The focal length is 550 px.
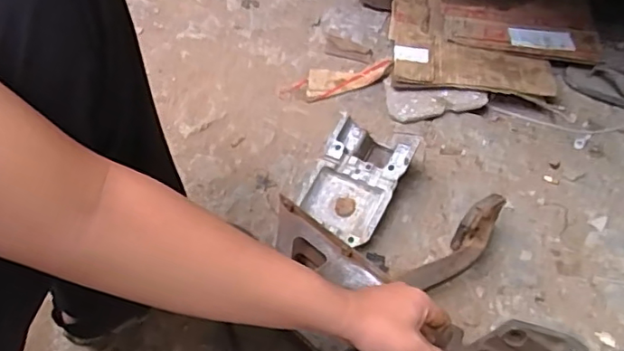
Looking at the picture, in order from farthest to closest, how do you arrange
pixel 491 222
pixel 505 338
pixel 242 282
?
pixel 491 222, pixel 505 338, pixel 242 282

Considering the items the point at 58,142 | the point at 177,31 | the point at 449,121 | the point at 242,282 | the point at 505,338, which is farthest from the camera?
the point at 177,31

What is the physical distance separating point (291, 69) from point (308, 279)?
2.216ft

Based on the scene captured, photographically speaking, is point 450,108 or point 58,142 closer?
point 58,142

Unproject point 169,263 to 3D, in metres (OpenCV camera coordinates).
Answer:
(-0.112, 0.069, 0.434)

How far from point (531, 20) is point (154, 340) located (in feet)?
3.067

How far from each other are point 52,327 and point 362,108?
0.639m

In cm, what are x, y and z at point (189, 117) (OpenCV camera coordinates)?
(-22.7, -10.8, 102.3)

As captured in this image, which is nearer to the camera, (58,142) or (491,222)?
(58,142)

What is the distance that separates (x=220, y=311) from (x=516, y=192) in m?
0.626

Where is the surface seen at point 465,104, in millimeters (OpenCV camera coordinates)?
(280, -130, 1011)

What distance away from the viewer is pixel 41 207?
36.5 cm

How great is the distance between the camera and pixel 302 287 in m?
0.496

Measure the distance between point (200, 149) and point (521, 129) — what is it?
58.6cm

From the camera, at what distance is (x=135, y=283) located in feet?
1.422

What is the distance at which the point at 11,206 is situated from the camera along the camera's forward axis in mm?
351

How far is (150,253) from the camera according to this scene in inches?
16.75

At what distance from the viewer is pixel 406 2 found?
119.8 cm

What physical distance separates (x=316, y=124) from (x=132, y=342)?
494 mm

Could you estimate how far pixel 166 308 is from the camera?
1.515 feet

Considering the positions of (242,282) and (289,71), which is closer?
(242,282)

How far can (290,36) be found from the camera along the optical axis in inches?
46.24

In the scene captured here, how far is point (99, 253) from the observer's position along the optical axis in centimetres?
41.0
